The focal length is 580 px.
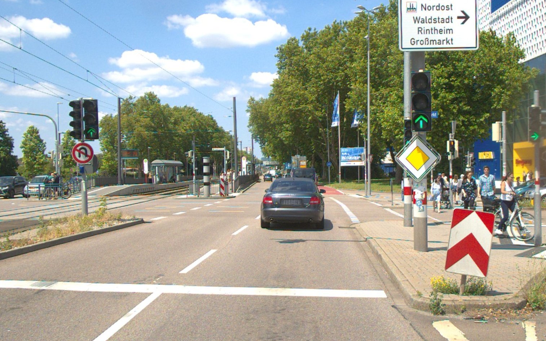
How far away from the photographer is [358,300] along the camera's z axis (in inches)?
287

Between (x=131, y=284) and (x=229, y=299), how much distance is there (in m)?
1.61

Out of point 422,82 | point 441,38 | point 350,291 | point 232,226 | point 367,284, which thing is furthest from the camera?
point 422,82

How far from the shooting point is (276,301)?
712cm

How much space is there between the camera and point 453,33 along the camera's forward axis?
439 inches

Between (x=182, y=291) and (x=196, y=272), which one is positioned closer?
(x=182, y=291)

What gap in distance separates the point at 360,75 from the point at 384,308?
61.9 metres

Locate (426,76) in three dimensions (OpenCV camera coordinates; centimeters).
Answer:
(1338, -783, 5027)

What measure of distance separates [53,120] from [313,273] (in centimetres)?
3551

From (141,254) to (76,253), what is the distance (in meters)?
1.24

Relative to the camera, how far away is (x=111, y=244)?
12.7 meters

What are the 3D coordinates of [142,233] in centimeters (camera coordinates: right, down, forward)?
(-335, 155, 1522)

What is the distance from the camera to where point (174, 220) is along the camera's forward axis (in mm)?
19722

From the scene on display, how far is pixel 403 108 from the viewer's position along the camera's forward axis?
52.4 m

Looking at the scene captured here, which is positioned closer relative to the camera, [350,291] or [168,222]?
[350,291]

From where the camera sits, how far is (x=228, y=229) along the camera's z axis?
16.3 meters

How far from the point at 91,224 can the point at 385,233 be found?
26.7 feet

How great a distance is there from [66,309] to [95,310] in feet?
1.02

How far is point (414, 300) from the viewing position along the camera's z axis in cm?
699

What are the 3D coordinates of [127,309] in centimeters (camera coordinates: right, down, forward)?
(-164, 150, 668)

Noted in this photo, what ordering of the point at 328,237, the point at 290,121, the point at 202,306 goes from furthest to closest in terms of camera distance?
the point at 290,121 → the point at 328,237 → the point at 202,306

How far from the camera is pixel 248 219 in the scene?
20.0 meters

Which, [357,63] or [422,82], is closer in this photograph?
[422,82]
